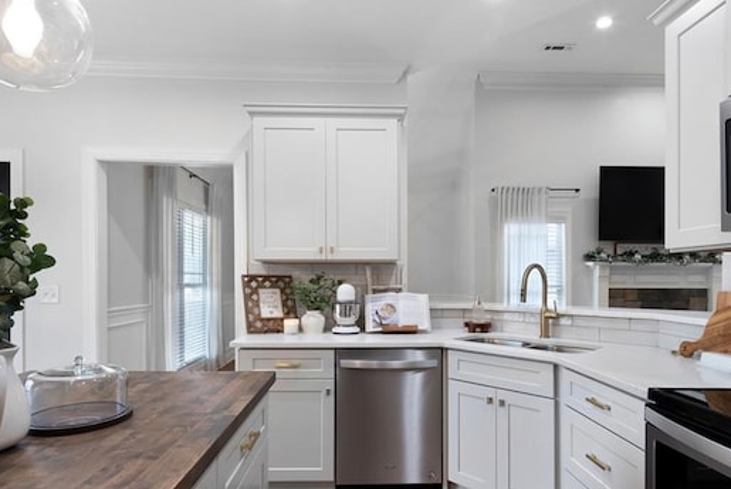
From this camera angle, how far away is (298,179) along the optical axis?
125 inches

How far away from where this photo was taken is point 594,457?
185cm

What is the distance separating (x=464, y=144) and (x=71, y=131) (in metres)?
3.33

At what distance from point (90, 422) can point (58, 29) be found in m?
1.10

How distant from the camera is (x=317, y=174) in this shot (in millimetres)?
3171

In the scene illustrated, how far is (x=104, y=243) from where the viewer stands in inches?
137

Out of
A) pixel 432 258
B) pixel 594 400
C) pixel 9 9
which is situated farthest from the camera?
pixel 432 258

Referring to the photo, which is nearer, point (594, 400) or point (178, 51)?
point (594, 400)

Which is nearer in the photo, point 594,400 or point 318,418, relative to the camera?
point 594,400

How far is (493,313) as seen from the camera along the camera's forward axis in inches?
124

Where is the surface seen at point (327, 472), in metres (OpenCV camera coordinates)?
(-0.22, 1.30, 2.71)

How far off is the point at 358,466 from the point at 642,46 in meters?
3.74

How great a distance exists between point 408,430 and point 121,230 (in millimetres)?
2741

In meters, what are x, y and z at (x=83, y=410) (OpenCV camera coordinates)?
(-0.70, 0.41, 1.20)

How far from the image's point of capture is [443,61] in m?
3.49

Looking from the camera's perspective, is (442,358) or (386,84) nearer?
(442,358)

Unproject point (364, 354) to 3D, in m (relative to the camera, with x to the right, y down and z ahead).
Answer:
(-0.01, 0.63, 2.73)

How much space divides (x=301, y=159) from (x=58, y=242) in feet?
6.01

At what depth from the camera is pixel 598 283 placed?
4708 millimetres

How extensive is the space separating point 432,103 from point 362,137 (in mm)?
1787

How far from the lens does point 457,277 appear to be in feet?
15.3

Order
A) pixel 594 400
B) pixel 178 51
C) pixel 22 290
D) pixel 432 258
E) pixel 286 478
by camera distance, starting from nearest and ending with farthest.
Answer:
pixel 22 290, pixel 594 400, pixel 286 478, pixel 178 51, pixel 432 258

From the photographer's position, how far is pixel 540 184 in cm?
483
